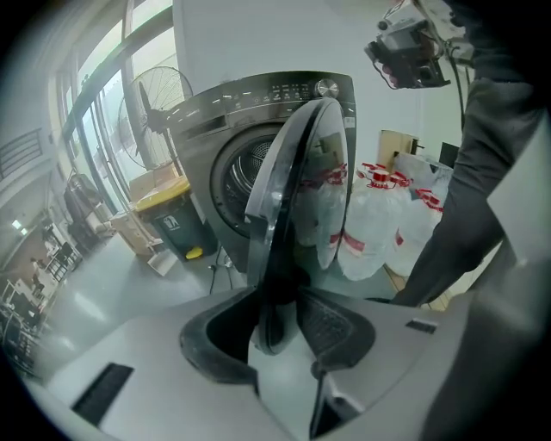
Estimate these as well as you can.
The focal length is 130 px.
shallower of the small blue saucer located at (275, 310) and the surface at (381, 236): Not found.
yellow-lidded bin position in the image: (167, 214)
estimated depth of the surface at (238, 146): 14.2 inches.
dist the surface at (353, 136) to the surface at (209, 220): 25.0 inches.
